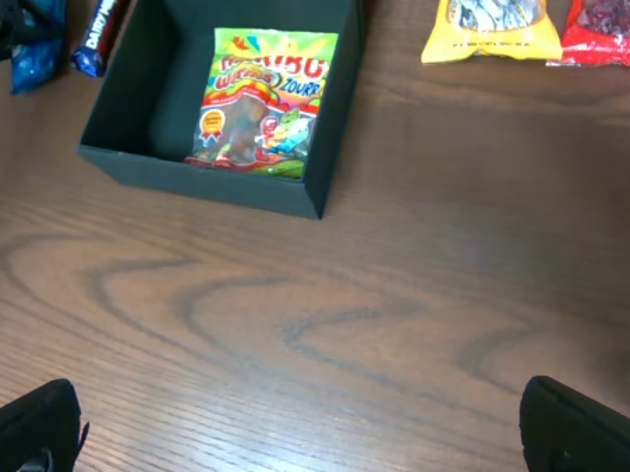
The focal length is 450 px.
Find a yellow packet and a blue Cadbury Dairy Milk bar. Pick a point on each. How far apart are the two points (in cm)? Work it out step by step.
Yellow packet: at (484, 27), depth ≈ 38.6 cm
Blue Cadbury Dairy Milk bar: at (91, 56), depth ≈ 47.1 cm
Difference in the image plane ≈ 37.6 cm
Depth difference = 47.1 − 38.6 = 8.5 cm
Total distance = √(difference in the image plane² + depth difference²) = √(37.6² + 8.5²) = 38.5 cm
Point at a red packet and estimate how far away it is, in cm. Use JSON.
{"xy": [623, 32], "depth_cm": 36.1}
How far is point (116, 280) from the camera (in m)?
0.417
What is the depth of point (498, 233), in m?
0.361
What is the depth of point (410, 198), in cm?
38.3
